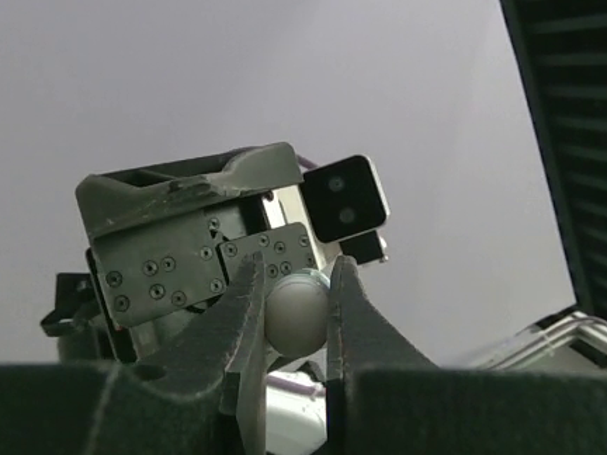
Q1. Compute the depth of point (590, 145) in camera coordinates.
A1. Approximately 2844 mm

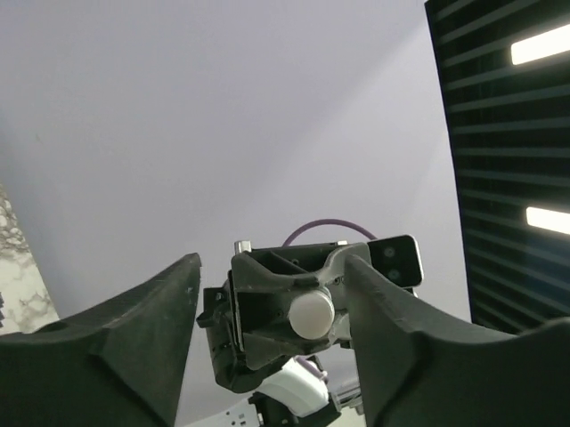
Q2. Compute the depth of point (28, 23) in camera coordinates.
A2. Approximately 651 mm

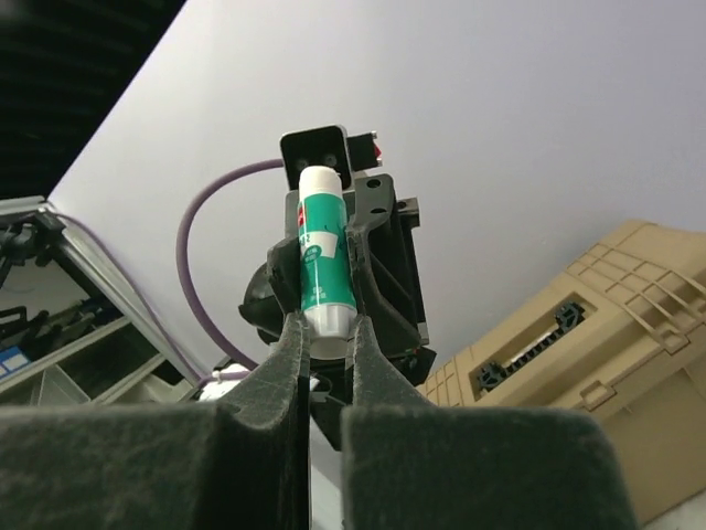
Q3. Compute the depth of point (321, 272) in camera coordinates.
A3. Approximately 149 mm

